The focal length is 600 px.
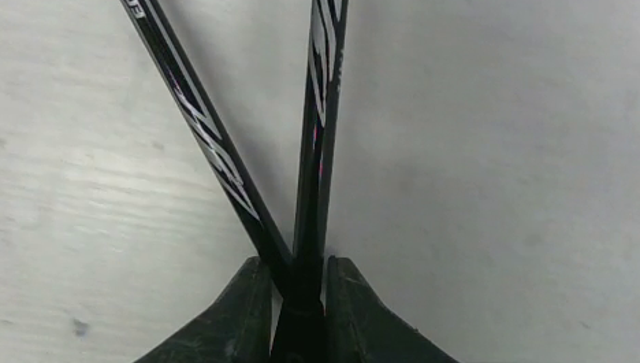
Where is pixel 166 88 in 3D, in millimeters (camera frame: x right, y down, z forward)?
(-35, -21, 136)

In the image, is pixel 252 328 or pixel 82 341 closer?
pixel 252 328

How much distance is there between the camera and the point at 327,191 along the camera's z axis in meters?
0.136

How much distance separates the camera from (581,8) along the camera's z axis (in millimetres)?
131

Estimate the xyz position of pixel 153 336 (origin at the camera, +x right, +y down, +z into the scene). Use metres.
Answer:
(-0.044, 0.041, 0.155)

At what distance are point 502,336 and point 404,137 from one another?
0.060 metres

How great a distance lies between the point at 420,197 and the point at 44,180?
0.299 feet

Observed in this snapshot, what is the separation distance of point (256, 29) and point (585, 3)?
2.85 inches

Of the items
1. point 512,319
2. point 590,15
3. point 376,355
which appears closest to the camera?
point 376,355

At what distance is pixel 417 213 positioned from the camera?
14.5 centimetres

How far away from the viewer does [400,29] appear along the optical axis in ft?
0.435

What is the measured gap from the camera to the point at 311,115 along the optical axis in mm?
130

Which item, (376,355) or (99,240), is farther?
(99,240)

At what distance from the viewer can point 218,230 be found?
146 millimetres

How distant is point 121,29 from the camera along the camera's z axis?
0.132 m

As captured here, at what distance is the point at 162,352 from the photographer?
0.085m

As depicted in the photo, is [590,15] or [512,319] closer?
[590,15]

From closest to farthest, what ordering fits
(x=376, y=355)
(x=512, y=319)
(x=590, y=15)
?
(x=376, y=355)
(x=590, y=15)
(x=512, y=319)

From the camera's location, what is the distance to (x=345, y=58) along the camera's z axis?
5.29 inches

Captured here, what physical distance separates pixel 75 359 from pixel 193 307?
0.121ft

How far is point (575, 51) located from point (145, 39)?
95mm

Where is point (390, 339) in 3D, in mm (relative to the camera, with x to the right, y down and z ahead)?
(11, 24, 91)

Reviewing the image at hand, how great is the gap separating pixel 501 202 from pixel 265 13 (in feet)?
0.232
